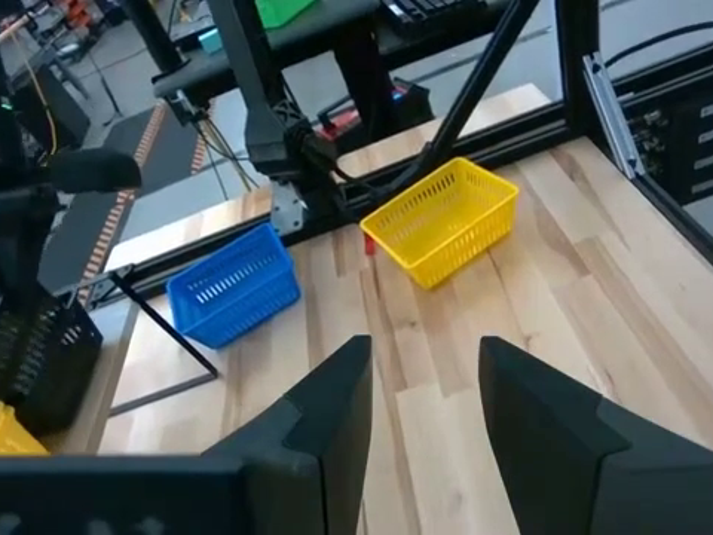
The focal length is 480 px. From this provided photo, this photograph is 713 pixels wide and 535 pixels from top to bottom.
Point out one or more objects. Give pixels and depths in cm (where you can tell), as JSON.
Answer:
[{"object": "loose blue basket", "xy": [235, 286]}, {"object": "loose yellow basket", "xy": [443, 220], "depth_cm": 59.7}]

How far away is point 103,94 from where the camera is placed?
4408 mm

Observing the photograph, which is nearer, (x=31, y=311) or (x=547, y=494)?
(x=547, y=494)

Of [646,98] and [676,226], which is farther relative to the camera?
[646,98]

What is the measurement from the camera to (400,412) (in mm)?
443

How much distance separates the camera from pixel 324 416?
0.07 metres

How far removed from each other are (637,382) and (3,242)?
1.574 ft

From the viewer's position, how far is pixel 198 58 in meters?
0.94

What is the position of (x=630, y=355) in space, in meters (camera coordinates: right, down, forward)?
(0.235, 0.076, 0.397)

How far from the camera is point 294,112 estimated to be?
581 mm

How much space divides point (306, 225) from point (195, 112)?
502 mm

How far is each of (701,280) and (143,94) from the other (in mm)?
4455

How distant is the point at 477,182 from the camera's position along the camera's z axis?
56.7 cm

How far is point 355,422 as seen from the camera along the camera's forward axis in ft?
0.26

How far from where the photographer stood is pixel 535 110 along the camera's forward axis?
658 mm

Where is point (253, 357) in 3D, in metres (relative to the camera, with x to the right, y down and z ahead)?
(-0.118, 0.104, 0.562)

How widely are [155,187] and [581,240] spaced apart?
283.4 centimetres

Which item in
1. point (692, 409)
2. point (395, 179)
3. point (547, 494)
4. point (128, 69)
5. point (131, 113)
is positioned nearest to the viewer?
point (547, 494)
